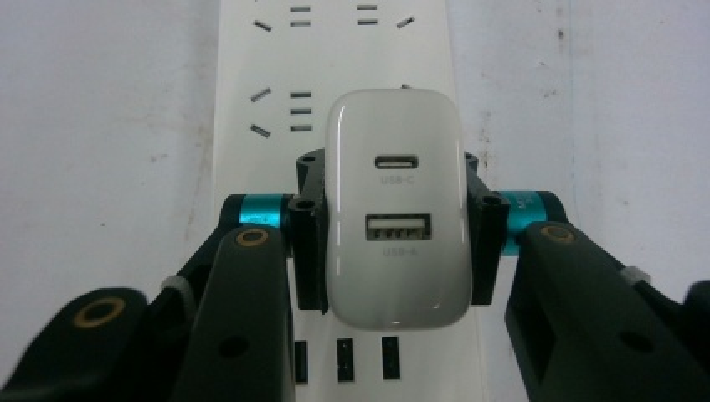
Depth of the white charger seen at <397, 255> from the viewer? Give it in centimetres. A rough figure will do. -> The depth is 9 centimetres.
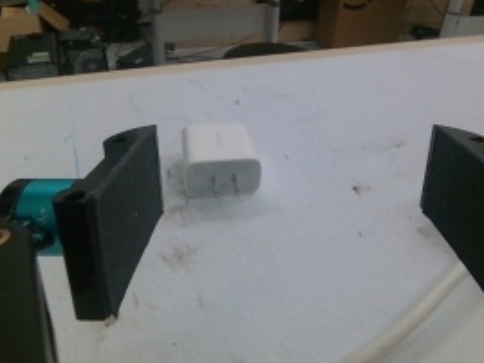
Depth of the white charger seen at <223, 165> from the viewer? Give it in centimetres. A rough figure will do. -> The depth is 24 centimetres.
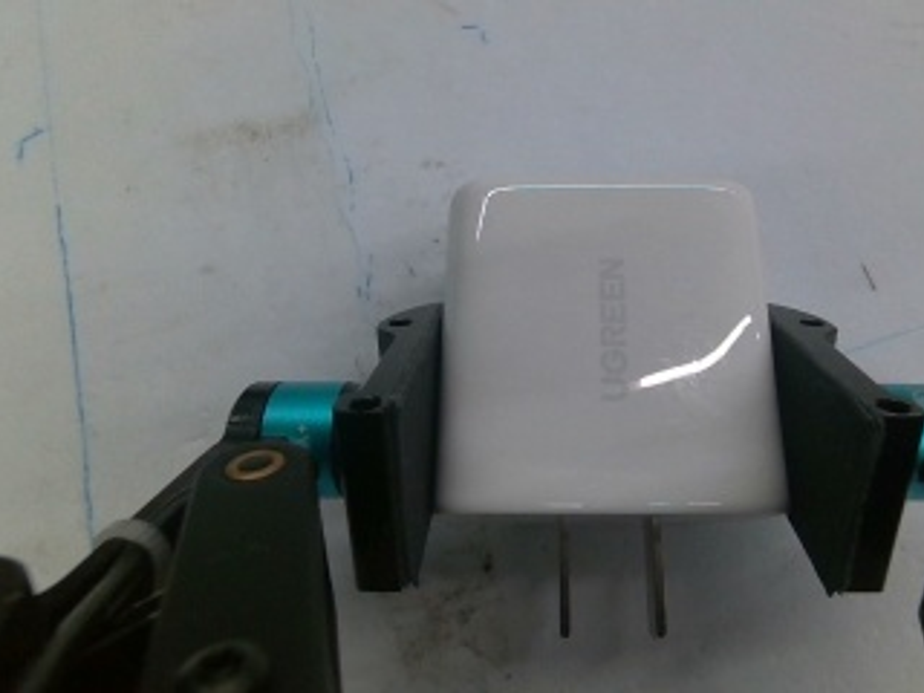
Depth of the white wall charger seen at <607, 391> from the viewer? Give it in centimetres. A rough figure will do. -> The depth is 8 centimetres.
